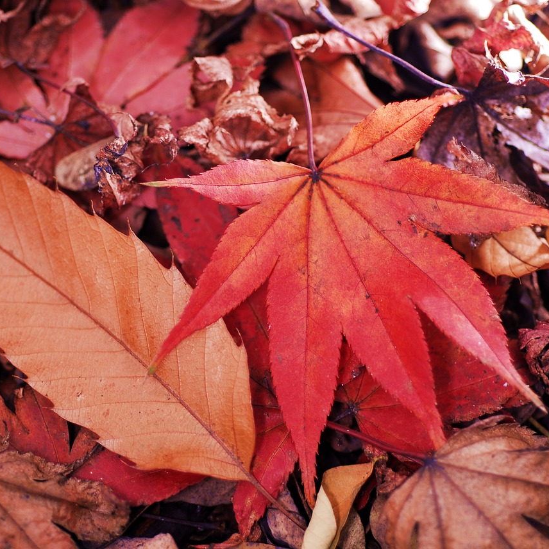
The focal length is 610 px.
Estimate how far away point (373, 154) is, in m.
0.102
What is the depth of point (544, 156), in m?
0.120
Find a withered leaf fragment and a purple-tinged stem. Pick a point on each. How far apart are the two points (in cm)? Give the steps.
Withered leaf fragment: at (495, 490), depth: about 9.2 cm
Purple-tinged stem: at (303, 90), depth: about 10.6 cm
Gap in the image plane: about 7.1 cm
Depth gap = 10.6 - 9.2 = 1.4 cm
Distance = sqrt(gap in the image plane^2 + depth gap^2) = sqrt(7.1^2 + 1.4^2) = 7.2 cm
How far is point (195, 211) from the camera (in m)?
0.118
